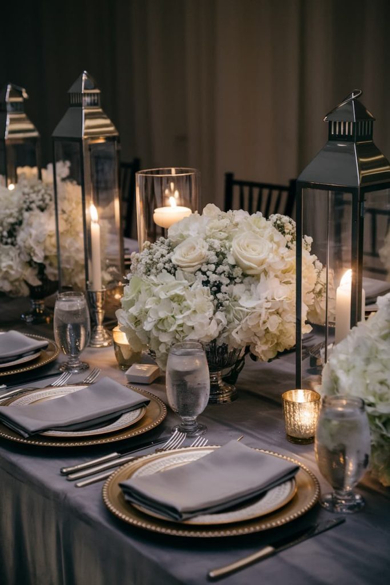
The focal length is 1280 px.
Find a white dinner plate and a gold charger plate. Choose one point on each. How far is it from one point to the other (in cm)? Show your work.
White dinner plate: pixel (221, 516), depth ≈ 191.1 cm
Gold charger plate: pixel (222, 530), depth ≈ 188.9 cm
Difference in the image plane ≈ 1.6 cm
Depth difference = 191.1 − 188.9 = 2.2 cm
Distance = √(difference in the image plane² + depth difference²) = √(1.6² + 2.2²) = 2.7 cm
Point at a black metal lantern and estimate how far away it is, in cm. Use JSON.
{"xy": [88, 192], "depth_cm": 298.8}
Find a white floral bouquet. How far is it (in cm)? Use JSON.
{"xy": [220, 285], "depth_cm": 238.7}
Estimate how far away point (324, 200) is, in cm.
224.5
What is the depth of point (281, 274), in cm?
241.2
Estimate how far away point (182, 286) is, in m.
2.376
